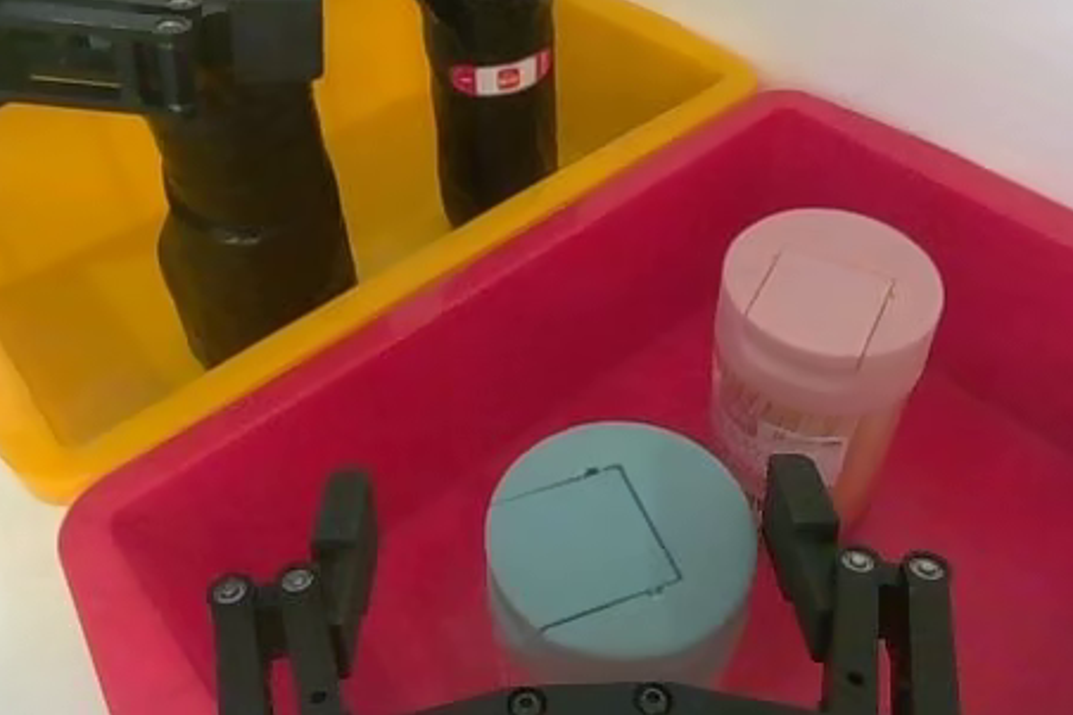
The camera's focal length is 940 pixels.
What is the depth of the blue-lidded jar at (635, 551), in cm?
16.4
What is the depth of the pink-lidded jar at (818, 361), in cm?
20.3
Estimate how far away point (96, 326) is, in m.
0.33
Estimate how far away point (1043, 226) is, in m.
0.24
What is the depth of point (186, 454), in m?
0.20
